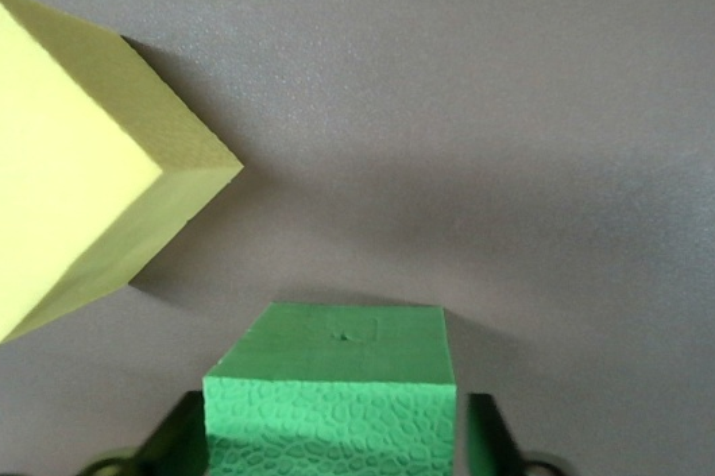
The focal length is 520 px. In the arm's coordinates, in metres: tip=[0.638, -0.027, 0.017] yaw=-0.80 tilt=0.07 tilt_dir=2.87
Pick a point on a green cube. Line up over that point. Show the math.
Green cube: at (331, 430)
Where the gripper would land: (338, 429)
Gap right in the image ≈ 0.004 m
Gap up in the image ≈ 0.020 m
Image right, in the arm's axes = (cos(yaw), sin(yaw)) = (cos(-0.80), sin(-0.80)) = (0.697, -0.717)
Image up, in the arm's axes = (-sin(yaw), cos(yaw)) = (0.717, 0.697)
Move = gap right × image right + gap up × image up = 0.004 × (0.697, -0.717) + 0.020 × (0.717, 0.697) = (0.017, 0.011) m
New position = tip + move = (0.638, -0.027) + (0.017, 0.011) = (0.655, -0.016) m
Length of the move = √(0.017² + 0.011²) = 0.02025 m
Lined up already (within 0.02 m)? 0.02025 ≥ 0.02, so no
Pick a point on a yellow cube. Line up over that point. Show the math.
Yellow cube: at (50, 158)
Where the gripper would land: (338, 429)
Gap right in the image ≈ -0.059 m
Gap up in the image ≈ 0.085 m
Image right, in the arm's axes = (cos(yaw), sin(yaw)) = (cos(-0.80), sin(-0.80)) = (0.697, -0.717)
Image up, in the arm's axes = (-sin(yaw), cos(yaw)) = (0.717, 0.697)
Move = gap right × image right + gap up × image up = -0.059 × (0.697, -0.717) + 0.085 × (0.717, 0.697) = (0.020, 0.102) m
New position = tip + move = (0.638, -0.027) + (0.020, 0.102) = (0.658, 0.075) m
Length of the move = √(0.020² + 0.102²) = 0.104 m
Lined up already (within 0.02 m)? 0.104 ≥ 0.02, so no
